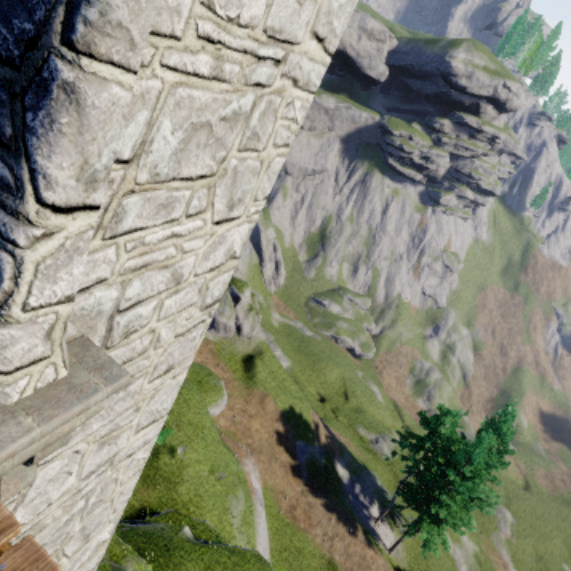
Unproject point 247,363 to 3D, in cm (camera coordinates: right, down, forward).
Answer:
(-322, 627, 4537)

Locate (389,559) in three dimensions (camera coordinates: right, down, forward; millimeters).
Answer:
(8126, 20657, 43878)

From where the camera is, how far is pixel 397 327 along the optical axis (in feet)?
262

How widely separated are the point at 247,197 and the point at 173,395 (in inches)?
119

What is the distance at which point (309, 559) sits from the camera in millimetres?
38474

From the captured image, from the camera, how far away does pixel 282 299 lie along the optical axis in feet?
239

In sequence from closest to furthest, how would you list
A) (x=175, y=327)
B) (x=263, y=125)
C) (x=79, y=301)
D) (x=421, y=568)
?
(x=79, y=301)
(x=263, y=125)
(x=175, y=327)
(x=421, y=568)

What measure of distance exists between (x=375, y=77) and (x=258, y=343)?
48.0 metres

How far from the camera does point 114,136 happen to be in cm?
268

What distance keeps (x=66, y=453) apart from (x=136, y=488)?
21.3 meters

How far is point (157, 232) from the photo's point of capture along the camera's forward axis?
4087 mm

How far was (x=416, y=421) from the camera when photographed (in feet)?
234

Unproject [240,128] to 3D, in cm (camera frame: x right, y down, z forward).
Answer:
(-38, -134, 419)

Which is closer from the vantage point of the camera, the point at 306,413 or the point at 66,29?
the point at 66,29

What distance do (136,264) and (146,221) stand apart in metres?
0.43

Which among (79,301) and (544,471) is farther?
(544,471)

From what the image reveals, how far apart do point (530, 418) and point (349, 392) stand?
37032 mm

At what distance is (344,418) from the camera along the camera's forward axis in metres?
59.2

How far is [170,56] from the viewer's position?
9.66 ft

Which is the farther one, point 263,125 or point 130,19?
point 263,125

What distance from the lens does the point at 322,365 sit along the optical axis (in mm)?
64388

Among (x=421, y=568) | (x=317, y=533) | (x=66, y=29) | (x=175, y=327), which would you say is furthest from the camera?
(x=421, y=568)

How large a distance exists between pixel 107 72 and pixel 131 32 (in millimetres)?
227
